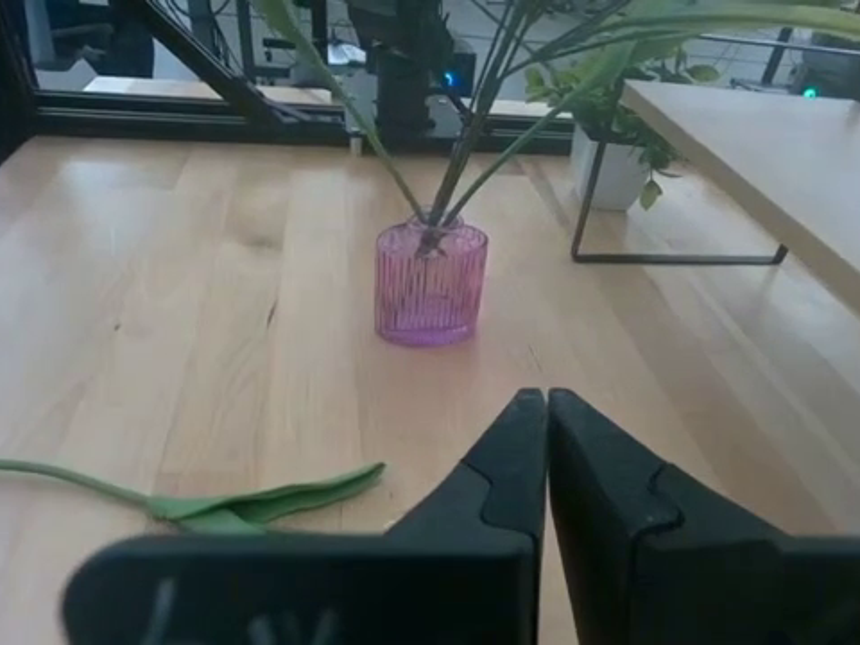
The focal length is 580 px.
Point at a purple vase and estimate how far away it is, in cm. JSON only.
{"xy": [430, 258], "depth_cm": 32.4}
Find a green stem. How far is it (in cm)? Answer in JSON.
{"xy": [128, 495], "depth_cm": 25.5}
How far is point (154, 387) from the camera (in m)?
0.311
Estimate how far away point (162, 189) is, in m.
0.482
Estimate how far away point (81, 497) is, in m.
0.255
